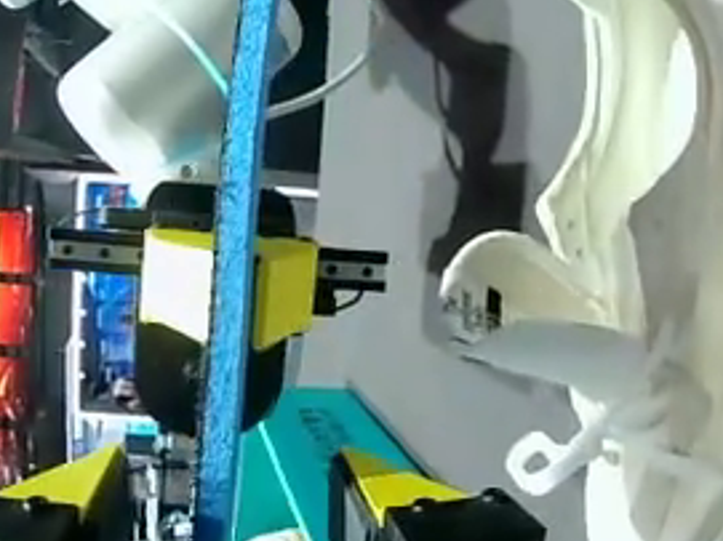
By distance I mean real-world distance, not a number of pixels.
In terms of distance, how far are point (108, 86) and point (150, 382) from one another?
0.664ft

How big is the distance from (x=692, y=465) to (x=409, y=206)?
462 millimetres

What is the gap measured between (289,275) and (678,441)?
16.5 cm

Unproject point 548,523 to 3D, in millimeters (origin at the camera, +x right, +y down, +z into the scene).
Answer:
(136, 174, 351)

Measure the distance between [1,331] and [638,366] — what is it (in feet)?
22.317

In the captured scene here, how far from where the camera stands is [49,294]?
18.689ft

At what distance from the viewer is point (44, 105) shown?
2.174m

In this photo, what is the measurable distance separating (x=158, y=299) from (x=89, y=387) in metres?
6.526

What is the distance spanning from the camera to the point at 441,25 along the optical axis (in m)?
0.542

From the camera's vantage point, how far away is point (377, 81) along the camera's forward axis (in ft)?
2.367

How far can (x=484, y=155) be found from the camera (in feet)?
1.557

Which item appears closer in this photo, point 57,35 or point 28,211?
point 57,35

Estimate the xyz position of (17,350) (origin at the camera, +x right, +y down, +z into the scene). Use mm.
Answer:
(-3919, 979, 5612)

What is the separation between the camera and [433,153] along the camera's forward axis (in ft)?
1.849

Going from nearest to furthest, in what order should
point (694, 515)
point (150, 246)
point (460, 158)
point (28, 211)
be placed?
point (150, 246) < point (694, 515) < point (460, 158) < point (28, 211)

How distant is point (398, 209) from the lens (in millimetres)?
645

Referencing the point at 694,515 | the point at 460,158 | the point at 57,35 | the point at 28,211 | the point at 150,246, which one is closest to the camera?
the point at 150,246

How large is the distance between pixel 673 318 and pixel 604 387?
3.5 centimetres

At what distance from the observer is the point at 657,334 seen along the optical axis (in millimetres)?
177

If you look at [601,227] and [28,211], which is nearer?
[601,227]

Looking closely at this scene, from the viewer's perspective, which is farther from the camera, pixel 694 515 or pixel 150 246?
pixel 694 515

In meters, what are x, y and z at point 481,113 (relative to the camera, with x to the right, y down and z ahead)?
(0.109, -0.136, 0.478)

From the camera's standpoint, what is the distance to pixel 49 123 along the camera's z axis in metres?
2.210
